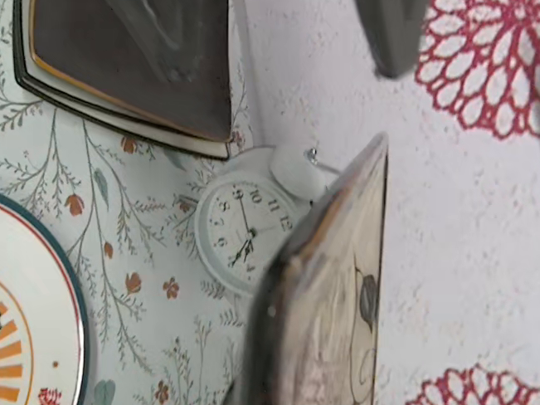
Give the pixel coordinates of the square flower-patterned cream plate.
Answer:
(342, 312)

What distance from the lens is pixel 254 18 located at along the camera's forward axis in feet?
2.181

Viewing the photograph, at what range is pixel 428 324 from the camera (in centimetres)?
54.4

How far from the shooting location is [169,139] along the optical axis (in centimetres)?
46.6

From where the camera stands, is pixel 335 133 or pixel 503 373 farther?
pixel 335 133

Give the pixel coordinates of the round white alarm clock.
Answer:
(239, 225)

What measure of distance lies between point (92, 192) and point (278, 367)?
0.367m

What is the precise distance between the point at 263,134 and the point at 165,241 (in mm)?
224

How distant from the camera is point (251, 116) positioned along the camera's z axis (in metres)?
0.631

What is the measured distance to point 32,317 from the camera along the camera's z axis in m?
0.342

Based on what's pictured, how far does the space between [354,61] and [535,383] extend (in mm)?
321

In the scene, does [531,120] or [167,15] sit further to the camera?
[531,120]

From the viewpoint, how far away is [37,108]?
0.392m

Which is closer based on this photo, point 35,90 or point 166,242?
point 35,90

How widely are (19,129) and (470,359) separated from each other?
41.9 centimetres

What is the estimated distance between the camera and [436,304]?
538 millimetres

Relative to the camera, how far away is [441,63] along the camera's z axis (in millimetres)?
534

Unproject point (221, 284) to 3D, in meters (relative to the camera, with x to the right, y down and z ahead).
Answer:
(-0.046, 0.067, 0.518)

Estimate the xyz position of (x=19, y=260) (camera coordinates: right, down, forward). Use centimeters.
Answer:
(-15.4, 3.1, 33.6)
